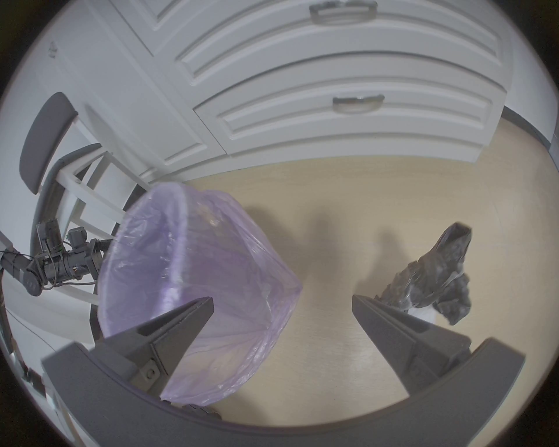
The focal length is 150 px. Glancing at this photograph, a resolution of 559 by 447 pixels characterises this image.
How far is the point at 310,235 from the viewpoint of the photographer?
32.9 centimetres

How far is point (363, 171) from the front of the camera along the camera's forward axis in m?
0.351

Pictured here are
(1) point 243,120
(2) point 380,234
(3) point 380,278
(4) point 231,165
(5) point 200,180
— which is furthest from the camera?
(5) point 200,180

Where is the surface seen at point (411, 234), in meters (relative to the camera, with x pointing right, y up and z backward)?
(0.268, -0.021, -0.246)

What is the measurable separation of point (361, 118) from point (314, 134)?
4.78 inches

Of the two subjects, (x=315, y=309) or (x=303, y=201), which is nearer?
(x=315, y=309)

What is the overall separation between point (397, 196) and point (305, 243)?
242 millimetres

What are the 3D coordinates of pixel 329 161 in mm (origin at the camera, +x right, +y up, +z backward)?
(143, 178, -403)

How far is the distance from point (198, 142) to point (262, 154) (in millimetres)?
221

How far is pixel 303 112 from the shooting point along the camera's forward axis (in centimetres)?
29.8

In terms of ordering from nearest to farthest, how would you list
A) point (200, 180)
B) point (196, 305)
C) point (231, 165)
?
point (196, 305)
point (231, 165)
point (200, 180)

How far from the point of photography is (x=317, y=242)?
317mm

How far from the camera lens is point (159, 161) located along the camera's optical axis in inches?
21.40

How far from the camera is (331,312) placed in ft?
0.800

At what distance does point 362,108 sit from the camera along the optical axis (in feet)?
0.818

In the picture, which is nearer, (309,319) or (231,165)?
(309,319)

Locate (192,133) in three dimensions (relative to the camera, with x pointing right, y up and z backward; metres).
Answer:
(-0.278, 0.288, -0.392)

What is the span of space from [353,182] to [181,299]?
0.395m

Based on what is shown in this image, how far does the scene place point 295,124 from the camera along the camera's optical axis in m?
0.332

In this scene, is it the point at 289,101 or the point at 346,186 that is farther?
the point at 346,186

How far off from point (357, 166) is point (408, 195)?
0.151m

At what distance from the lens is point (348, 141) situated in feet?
1.125

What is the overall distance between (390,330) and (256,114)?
17.03 inches
